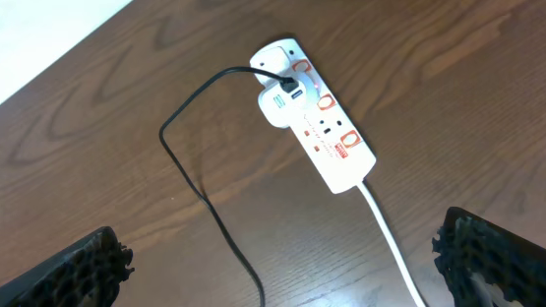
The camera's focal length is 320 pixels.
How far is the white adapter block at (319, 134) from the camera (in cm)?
40.3
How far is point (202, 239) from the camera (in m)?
0.44
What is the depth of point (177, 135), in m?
0.47
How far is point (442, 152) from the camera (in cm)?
37.5
